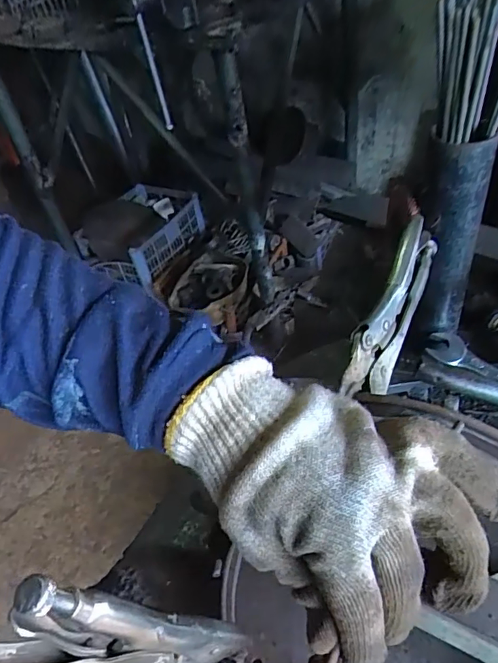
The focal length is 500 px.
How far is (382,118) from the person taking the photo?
2.157 metres

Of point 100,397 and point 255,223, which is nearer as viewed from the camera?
point 100,397

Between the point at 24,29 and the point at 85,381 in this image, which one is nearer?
the point at 85,381

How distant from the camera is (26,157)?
5.580 feet

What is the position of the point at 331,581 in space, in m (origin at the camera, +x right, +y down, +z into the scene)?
(0.036, 0.107, 0.201)

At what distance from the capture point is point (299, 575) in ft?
0.739

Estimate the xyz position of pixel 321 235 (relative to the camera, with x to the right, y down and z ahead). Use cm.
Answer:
(29.6, -38.1, 205.2)

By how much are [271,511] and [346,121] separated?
7.111 ft

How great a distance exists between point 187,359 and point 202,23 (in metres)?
1.112

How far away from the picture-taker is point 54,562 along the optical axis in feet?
4.099

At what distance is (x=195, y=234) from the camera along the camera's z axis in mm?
2066

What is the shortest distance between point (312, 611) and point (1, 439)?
159.9 cm

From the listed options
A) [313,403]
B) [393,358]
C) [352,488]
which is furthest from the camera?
[393,358]

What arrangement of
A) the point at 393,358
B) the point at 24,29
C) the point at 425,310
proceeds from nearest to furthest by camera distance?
the point at 393,358 → the point at 425,310 → the point at 24,29

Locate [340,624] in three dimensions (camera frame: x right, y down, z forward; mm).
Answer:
(41, 130, 206)

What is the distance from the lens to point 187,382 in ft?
0.797

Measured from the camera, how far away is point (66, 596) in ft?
0.579

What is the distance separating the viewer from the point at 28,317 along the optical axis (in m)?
0.253

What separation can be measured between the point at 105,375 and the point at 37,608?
10.9 centimetres

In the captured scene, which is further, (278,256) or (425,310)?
(278,256)

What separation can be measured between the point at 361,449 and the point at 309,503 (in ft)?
0.116

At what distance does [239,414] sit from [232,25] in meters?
1.144

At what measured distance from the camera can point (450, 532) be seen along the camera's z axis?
215mm
